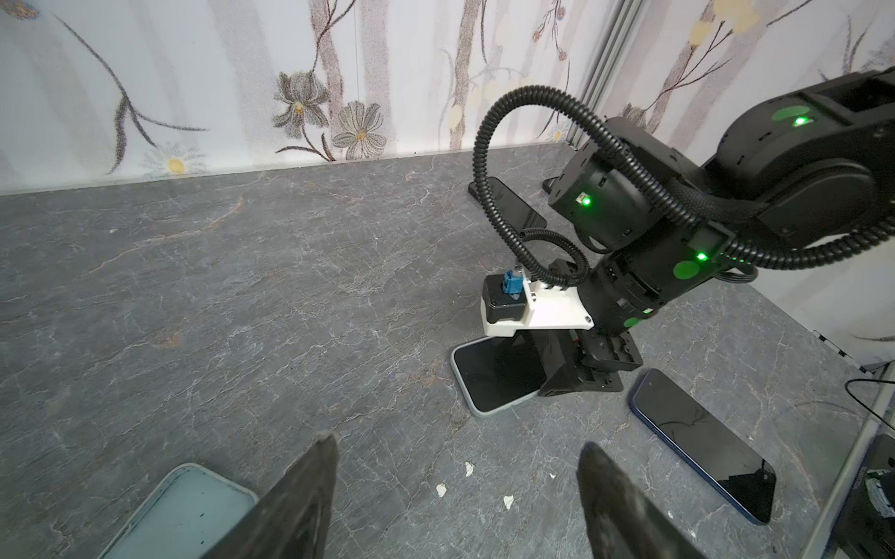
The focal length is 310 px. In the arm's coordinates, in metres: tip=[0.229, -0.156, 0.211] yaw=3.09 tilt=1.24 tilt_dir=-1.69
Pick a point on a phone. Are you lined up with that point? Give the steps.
Phone: at (716, 453)
Going straight down, the gripper lands at: (401, 544)
Gap right in the image ~ 0.322 m
Gap up in the image ~ 0.074 m
Image right, in the arm's axes = (cos(yaw), sin(yaw)) = (cos(3.09), sin(3.09)) = (-0.999, 0.052)
Image up, in the arm's axes = (-sin(yaw), cos(yaw)) = (-0.052, -0.999)
Move = gap right * image right + gap up * image up = 0.322 * (-0.999, 0.052) + 0.074 * (-0.052, -0.999) = (-0.326, -0.057) m
Goal = tip + move = (0.229, -0.156) + (-0.326, -0.057) = (-0.097, -0.213) m
Distance to move = sqrt((-0.326)**2 + (-0.057)**2) = 0.331 m
Lined up (within 0.02 m)? 0.331 >= 0.02, so no
